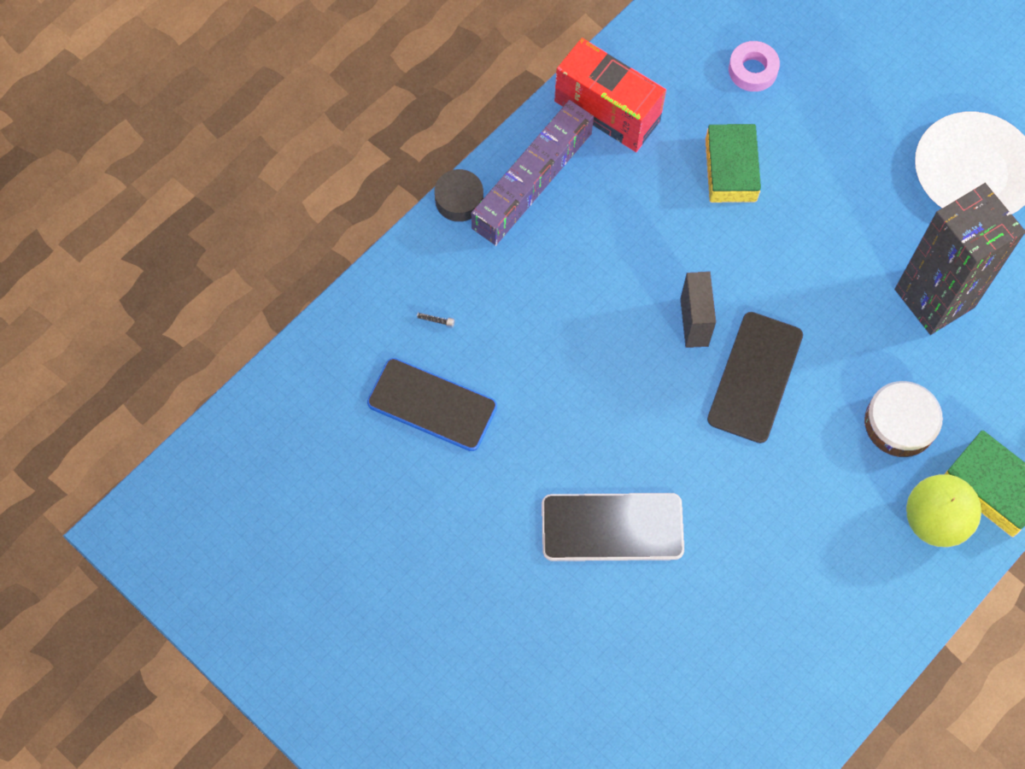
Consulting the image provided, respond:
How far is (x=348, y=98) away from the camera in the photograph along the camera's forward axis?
2.839m

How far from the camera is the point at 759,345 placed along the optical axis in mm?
1996

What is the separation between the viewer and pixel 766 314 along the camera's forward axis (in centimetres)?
202.0

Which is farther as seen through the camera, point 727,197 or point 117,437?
point 117,437

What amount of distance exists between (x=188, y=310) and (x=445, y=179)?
0.791m

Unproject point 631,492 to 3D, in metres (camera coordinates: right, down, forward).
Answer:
(0.138, 0.125, 1.938)

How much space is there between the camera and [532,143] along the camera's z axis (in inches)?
80.61

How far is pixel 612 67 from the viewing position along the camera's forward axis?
6.720 ft

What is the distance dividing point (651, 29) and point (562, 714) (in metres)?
0.888

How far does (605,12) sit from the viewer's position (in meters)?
2.905

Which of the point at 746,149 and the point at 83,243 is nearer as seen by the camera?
the point at 746,149

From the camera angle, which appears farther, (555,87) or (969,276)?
(555,87)

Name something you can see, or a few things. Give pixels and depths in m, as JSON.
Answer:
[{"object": "box", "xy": [610, 94], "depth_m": 2.035}, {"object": "sponge", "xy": [994, 481], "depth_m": 1.907}]

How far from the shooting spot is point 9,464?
8.536 feet

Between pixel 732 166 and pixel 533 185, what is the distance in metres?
0.246

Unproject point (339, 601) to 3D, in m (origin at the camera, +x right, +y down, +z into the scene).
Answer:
(-0.195, 0.245, 1.889)

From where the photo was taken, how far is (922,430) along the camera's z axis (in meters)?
1.931
